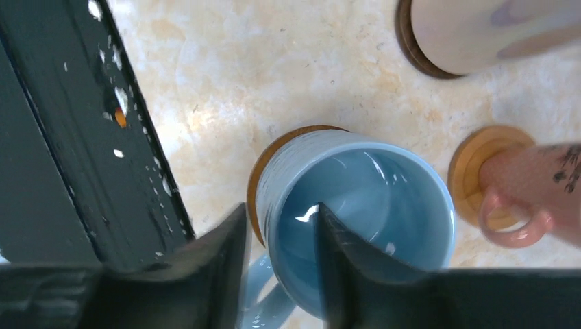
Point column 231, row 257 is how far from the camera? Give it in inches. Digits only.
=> 3.6
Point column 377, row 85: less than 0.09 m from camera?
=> No.
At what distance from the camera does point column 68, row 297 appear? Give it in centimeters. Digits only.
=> 3.2
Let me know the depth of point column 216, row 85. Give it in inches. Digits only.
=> 8.3
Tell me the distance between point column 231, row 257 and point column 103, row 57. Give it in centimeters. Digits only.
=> 18.1
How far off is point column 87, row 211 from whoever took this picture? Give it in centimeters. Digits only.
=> 20.3
